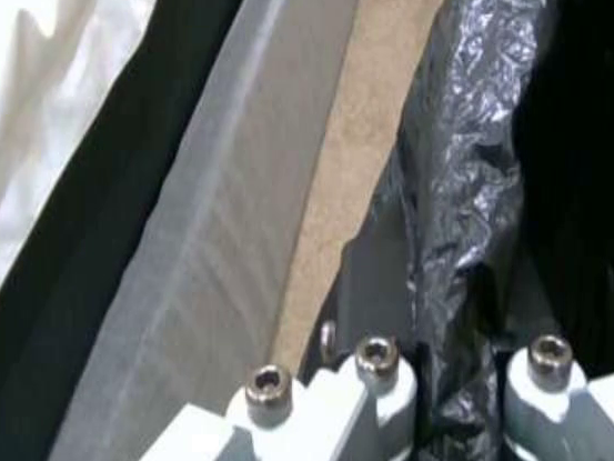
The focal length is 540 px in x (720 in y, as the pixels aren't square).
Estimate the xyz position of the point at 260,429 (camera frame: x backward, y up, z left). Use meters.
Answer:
(-0.089, -0.024, 0.007)

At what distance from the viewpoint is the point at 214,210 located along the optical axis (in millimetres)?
502

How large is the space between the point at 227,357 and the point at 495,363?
17.27 inches

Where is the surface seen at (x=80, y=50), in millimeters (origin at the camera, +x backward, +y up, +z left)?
(-374, 88, 145)

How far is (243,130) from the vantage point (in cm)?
55.4

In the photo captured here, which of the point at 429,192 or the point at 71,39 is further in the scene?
the point at 71,39

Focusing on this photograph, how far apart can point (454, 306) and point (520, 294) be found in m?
0.016

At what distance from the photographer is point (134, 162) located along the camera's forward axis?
0.478m

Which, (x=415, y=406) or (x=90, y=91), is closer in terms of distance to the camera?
(x=415, y=406)

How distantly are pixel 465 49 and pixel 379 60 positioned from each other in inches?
28.42

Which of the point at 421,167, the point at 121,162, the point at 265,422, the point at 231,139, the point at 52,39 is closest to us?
the point at 265,422

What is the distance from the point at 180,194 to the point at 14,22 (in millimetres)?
199

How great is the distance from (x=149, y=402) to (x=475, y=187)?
37.0cm

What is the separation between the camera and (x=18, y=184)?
338 mm

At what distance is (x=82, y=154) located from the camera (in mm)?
424

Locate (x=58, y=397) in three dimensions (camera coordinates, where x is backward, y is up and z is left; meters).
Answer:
(-0.398, -0.086, 0.169)

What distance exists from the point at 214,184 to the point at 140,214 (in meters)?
0.067

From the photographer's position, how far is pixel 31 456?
0.376 meters

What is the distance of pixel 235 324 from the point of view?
52.4 cm

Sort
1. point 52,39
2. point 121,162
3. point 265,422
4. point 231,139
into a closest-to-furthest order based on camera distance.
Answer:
point 265,422 < point 52,39 < point 121,162 < point 231,139

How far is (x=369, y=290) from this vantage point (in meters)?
0.106

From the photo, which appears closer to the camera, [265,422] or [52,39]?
[265,422]

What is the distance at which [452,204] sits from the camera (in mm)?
100
